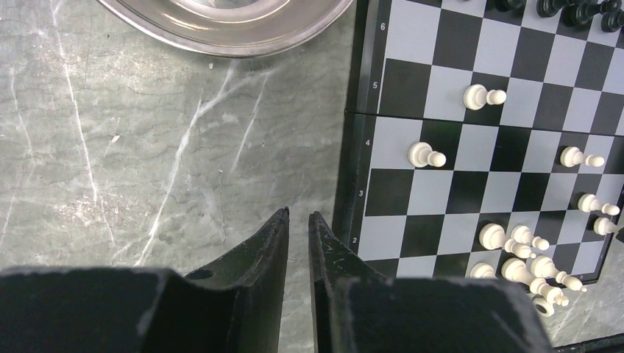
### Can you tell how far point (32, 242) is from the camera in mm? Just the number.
164

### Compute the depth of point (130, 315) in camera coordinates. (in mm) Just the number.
31

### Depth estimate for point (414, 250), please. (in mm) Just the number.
223

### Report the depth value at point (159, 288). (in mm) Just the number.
33

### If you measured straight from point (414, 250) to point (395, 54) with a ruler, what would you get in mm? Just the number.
131

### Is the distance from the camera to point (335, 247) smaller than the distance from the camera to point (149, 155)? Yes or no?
yes

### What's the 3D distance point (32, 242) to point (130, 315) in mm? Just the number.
186

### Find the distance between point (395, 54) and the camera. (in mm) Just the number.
182

